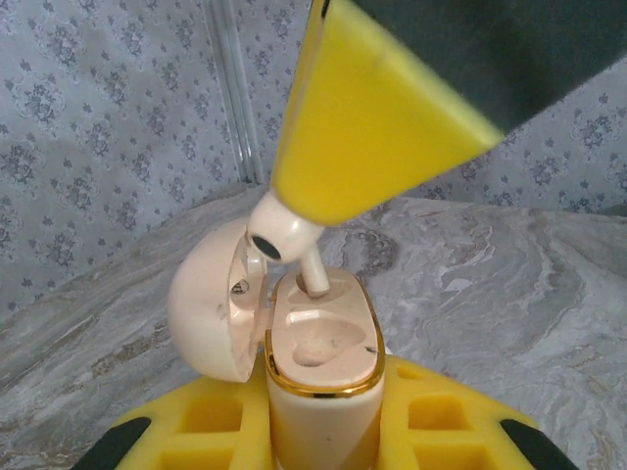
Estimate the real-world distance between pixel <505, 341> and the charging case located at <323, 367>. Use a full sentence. The actual distance between pixel <505, 341> and the charging case located at <323, 367> is close to 0.349 m.
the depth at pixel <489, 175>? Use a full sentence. The distance between the lens and pixel <489, 175> is 0.665 m.
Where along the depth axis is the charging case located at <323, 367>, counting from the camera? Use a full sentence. The camera is separated from the charging case located at <323, 367> by 0.064 m.
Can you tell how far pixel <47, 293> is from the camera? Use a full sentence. By my estimate, pixel <47, 293> is 0.542 m from the camera.
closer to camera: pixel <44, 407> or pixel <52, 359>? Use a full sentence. In the depth comparison of pixel <44, 407> and pixel <52, 359>, the closer one is pixel <44, 407>.
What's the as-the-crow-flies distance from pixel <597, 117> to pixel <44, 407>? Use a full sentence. Measured point to point, pixel <597, 117> and pixel <44, 407> are 0.766 m apart.
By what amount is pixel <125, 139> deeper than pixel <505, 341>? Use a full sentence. The depth of pixel <125, 139> exceeds that of pixel <505, 341> by 0.268 m.
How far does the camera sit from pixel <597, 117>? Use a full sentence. In this image, the depth of pixel <597, 117> is roughly 0.557 m.
